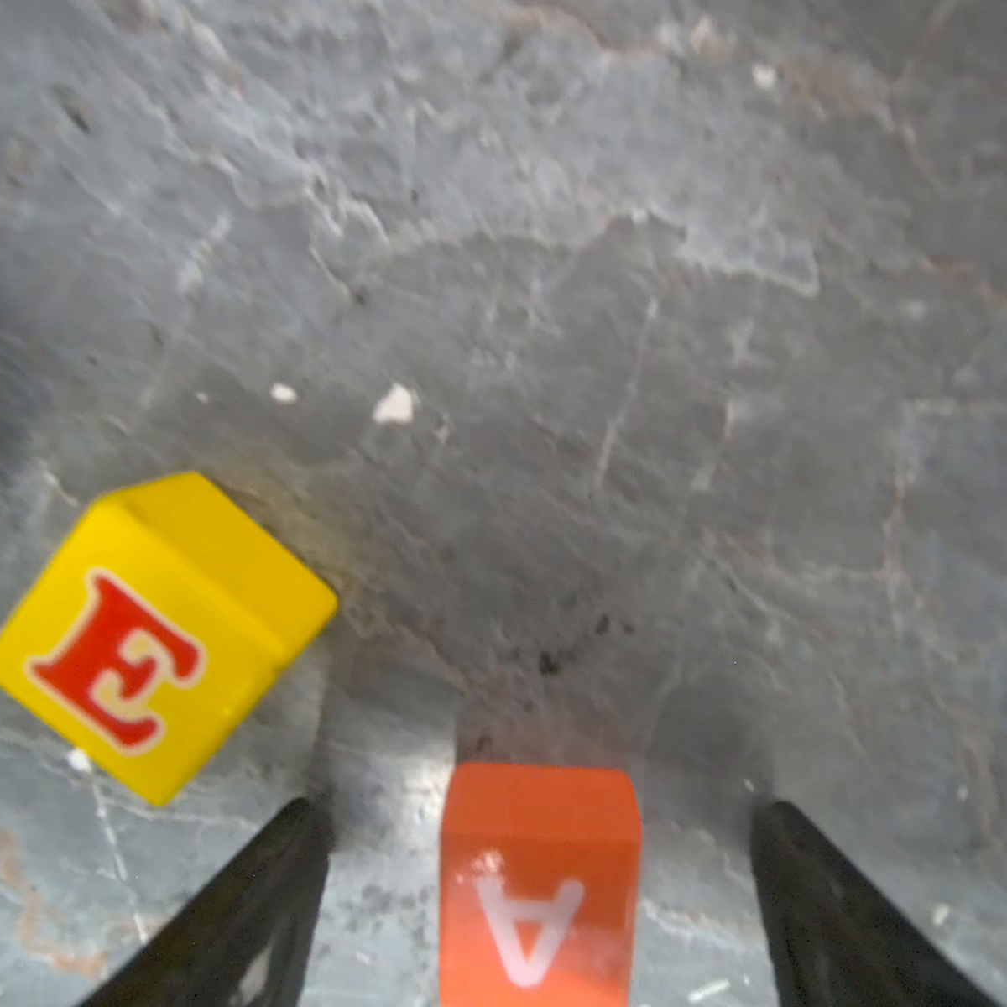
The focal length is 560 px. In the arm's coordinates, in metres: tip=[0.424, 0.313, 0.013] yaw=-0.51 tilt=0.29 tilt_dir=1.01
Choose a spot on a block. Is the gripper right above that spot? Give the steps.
Block: pixel (540, 899)
Spot straight below the gripper: (551, 825)
Error right in the image ≈ -0.002 m
Error up in the image ≈ 0.003 m
Image right, in the arm's axes = (cos(yaw), sin(yaw)) = (cos(-0.51), sin(-0.51)) = (0.873, -0.488)
Image up, in the arm's axes = (-sin(yaw), cos(yaw)) = (0.488, 0.873)
Move = error right · image right + error up · image up = -0.002 · (0.873, -0.488) + 0.003 · (0.488, 0.873) = (0.000, 0.004) m
Goal = tip + move = (0.424, 0.313) + (0.000, 0.004) = (0.424, 0.317) m
Distance to move = √(0.000² + 0.004²) = 0.004 m
Lined up (within 0.02 m)? 0.004 < 0.02, so yes
